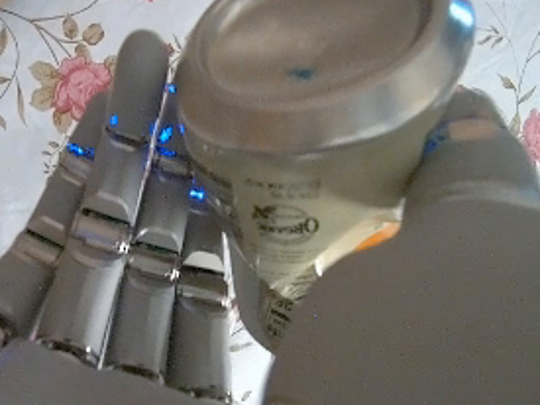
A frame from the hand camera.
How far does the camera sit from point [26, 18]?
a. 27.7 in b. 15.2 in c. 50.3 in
b.
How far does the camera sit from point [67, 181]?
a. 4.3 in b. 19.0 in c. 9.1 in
a.
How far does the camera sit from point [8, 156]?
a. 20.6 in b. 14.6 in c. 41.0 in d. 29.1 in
b.
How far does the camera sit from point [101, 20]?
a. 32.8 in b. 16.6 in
b.
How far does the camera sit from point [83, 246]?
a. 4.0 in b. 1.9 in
a.
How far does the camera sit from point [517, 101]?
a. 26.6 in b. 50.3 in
a.
